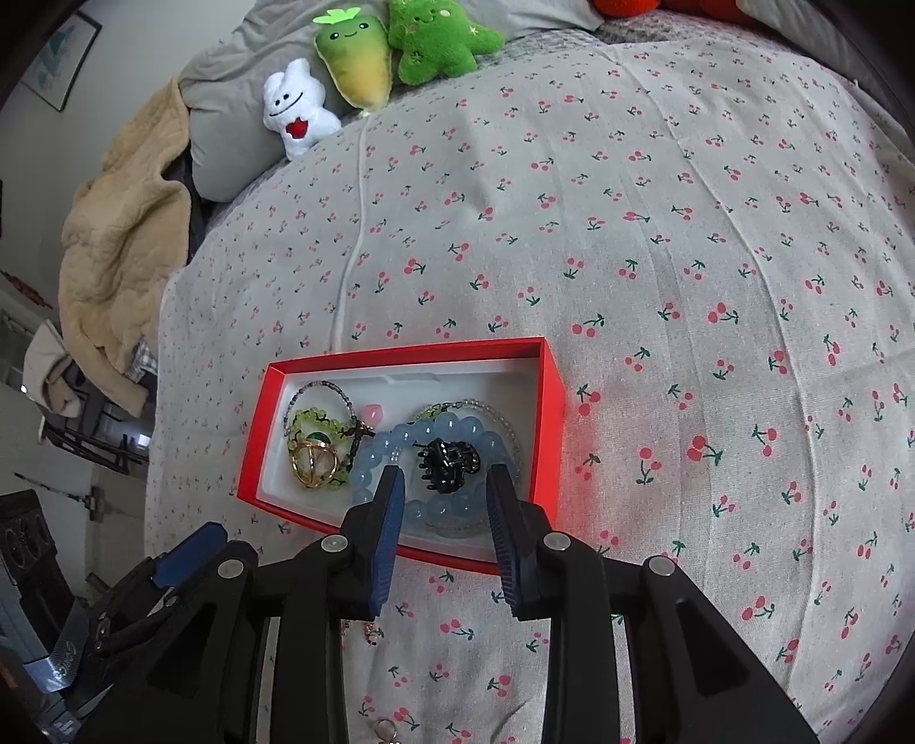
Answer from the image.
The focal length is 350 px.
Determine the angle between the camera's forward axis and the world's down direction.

33 deg.

